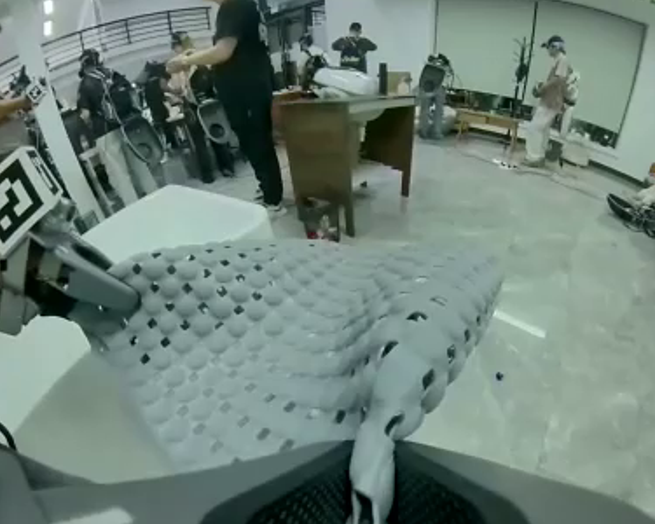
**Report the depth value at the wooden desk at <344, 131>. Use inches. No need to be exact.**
52 in

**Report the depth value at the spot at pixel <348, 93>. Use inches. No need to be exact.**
55 in

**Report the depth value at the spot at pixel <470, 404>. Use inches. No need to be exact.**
26 in

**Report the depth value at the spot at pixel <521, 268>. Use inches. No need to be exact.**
46 in

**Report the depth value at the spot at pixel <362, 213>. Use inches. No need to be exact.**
71 in

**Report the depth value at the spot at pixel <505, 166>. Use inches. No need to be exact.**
104 in

